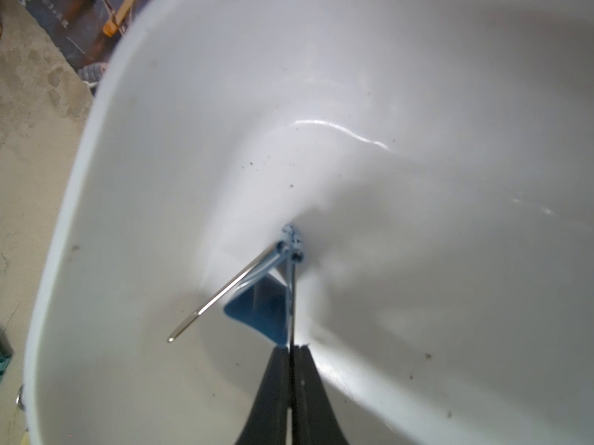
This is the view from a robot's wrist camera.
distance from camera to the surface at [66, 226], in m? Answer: 0.072 m
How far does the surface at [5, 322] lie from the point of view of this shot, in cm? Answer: 18.9 cm
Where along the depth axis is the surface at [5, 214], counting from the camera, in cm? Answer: 18.6 cm
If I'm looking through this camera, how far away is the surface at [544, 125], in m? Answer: 0.090 m
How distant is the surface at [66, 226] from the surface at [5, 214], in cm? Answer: 19.2 cm
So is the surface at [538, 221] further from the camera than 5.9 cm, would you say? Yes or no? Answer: yes
